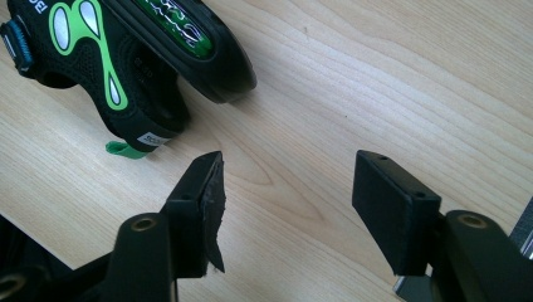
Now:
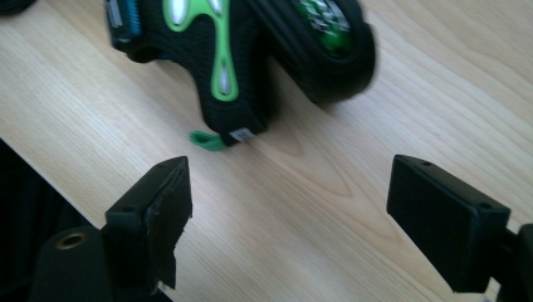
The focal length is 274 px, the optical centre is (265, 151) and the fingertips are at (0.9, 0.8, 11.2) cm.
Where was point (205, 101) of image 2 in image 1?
[105, 112]
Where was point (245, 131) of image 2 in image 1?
[150, 135]
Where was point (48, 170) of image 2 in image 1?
out of view
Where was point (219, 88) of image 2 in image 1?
[112, 99]
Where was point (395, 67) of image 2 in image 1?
[299, 60]
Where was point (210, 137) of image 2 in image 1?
[124, 146]
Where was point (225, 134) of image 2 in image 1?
[134, 140]
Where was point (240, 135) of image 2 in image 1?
[147, 139]
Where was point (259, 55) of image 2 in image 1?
[154, 67]
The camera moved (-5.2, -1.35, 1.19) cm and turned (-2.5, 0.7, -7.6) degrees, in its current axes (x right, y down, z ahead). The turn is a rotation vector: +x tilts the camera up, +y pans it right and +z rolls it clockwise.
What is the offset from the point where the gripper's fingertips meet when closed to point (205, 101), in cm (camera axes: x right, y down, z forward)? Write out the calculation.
Same point in image 1: (105, 112)
Lens distortion: small
Corrected for the turn = (105, 112) rotated by (2.5, -0.7, 7.6) degrees = (107, 78)
Disparity in x = 107 - 205 = -98 px
Pixels from centre = 107 - 265 = -158 px
Depth = (focal length × move right - pixels from centre × move ahead) / disparity = (274 × (-5.2) - (-158) × 1.19) / (-98) = (-1424.8 - (-188.02)) / (-98) = -1236.78 / (-98) = 12.6 cm
Right of the camera = (x - centre x) × depth / focal length = (205 - 265) × 12.6 / 274 = -2.8 cm
Down from the camera = (y - centre y) × depth / focal length = (101 - 151) × 12.6 / 274 = -2.3 cm
Offset = (right, down, depth) - fingertips = (-2.8, -2.3, 12.6) - (0.9, 0.8, 11.2) = (-3.7, -3.1, 1.4) cm
Between the fingers? no
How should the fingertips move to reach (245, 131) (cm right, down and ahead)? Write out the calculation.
Same point in image 1: (150, 135)
Lens distortion: small
Corrected for the turn = (150, 135) rotated by (2.5, -0.7, 7.6) degrees = (149, 107)
Disparity in x = 149 - 245 = -96 px
Pixels from centre = 149 - 265 = -116 px
Depth = (focal length × move right - pixels from centre × move ahead) / disparity = (274 × (-5.2) - (-116) × 1.19) / (-96) = (-1424.8 - (-138.04)) / (-96) = -1286.76 / (-96) = 13.4 cm
Right of the camera = (x - centre x) × depth / focal length = (245 - 265) × 13.4 / 274 = -1.0 cm
Down from the camera = (y - centre y) × depth / focal length = (131 - 151) × 13.4 / 274 = -1.0 cm
Offset = (right, down, depth) - fingertips = (-1.0, -1.0, 13.4) - (0.9, 0.8, 11.2) = (-1.9, -1.8, 2.2) cm
Between the fingers? no
